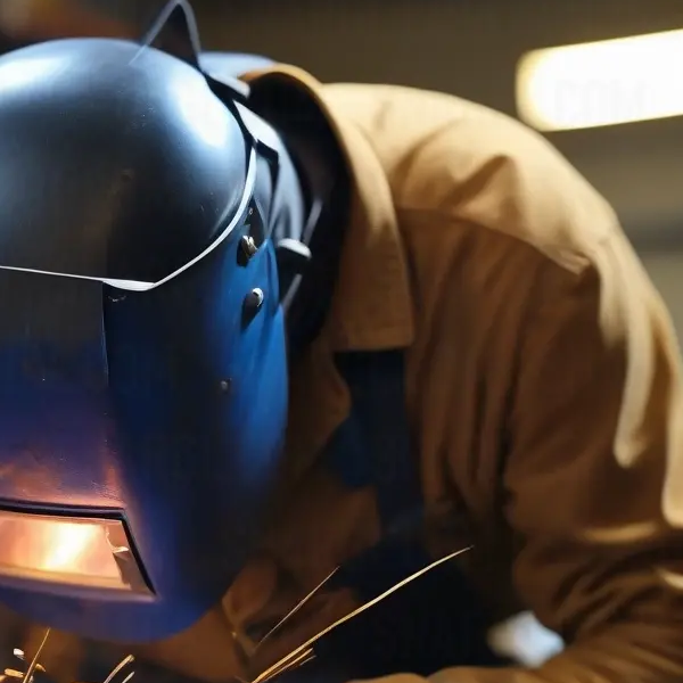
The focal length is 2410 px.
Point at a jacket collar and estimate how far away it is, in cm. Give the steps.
Pixel: (364, 238)
Edge pixels: (305, 73), (389, 348)
Size in pixels = √((389 − 305)² + (348 − 73)²) = 288 px
Physical size ≈ 17.8 cm
Distance from the camera = focal length × physical size / size in pixels = 2410 × 17.8 / 288 = 149.0 cm
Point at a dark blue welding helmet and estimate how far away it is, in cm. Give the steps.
Pixel: (87, 328)
Edge pixels: (82, 633), (91, 42)
Size in pixels = √((91 − 82)² + (633 − 42)²) = 591 px
Physical size ≈ 31.7 cm
Distance from the camera = focal length × physical size / size in pixels = 2410 × 31.7 / 591 = 129.3 cm
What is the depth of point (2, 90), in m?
1.294
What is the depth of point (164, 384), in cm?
129.2
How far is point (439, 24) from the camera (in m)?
2.303
